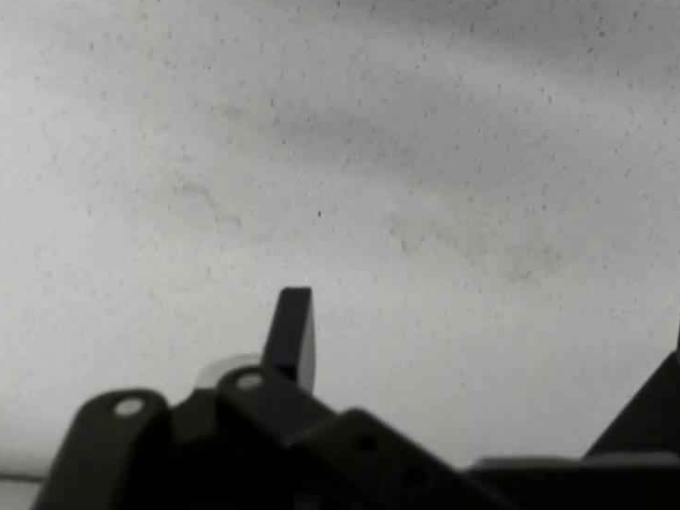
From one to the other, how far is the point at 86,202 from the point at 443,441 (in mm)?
373

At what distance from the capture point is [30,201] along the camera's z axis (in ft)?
1.415

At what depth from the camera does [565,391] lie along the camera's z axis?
0.584 metres

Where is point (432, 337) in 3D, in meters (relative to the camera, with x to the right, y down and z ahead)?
(0.072, 0.064, 0.532)

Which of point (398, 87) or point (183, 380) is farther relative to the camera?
point (183, 380)

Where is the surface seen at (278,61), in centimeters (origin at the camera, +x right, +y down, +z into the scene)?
(-3.4, -10.8, 37.9)

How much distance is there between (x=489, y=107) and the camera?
40.4 cm

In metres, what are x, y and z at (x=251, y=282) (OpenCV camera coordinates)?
(-0.062, 0.019, 0.484)

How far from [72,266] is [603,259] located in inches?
14.65

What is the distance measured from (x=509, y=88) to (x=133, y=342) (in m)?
0.324

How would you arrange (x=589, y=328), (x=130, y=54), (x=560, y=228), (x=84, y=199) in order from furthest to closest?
(x=589, y=328) → (x=560, y=228) → (x=84, y=199) → (x=130, y=54)

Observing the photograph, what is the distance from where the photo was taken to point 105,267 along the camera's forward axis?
1.535 ft

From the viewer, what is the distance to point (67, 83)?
38.2cm

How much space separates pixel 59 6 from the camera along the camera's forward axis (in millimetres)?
354

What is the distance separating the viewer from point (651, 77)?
397mm

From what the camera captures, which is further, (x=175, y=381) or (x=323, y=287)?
(x=175, y=381)

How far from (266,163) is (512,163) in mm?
156

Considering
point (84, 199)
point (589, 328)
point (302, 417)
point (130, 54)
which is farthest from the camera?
point (589, 328)

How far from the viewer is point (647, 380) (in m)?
0.578

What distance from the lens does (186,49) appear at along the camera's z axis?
37.2 centimetres

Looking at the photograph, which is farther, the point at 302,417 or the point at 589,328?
the point at 589,328

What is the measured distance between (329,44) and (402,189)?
0.358 ft

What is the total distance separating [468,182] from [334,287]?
12.4cm
